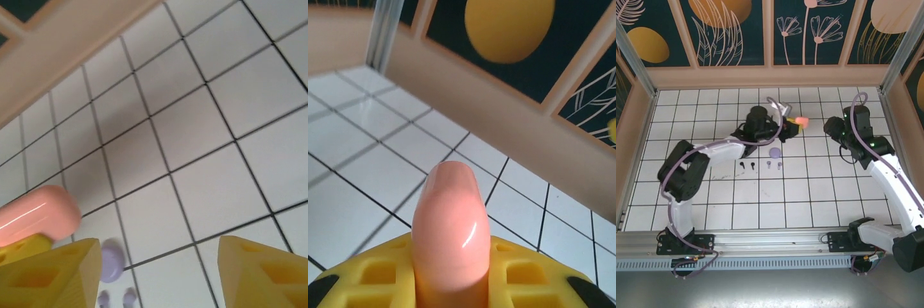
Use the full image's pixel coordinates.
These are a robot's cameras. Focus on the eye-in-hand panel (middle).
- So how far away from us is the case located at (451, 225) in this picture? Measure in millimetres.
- Roughly 60 millimetres
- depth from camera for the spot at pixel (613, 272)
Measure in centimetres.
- Roughly 42.0 centimetres
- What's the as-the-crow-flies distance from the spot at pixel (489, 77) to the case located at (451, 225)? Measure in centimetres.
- Roughly 55.1 centimetres
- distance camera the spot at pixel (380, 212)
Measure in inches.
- Roughly 12.4 inches
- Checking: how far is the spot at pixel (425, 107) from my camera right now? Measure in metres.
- Roughly 0.563 metres
